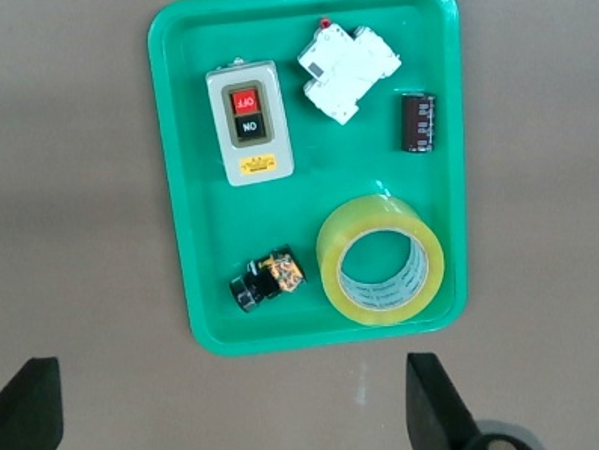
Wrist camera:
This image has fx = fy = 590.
On a round trip from its current spot to the tape and back, does the gripper's return leg head left in the camera view? Yes
Sorting detections by x ascending, would the tape come before or after an object sitting exactly at the image centre? After
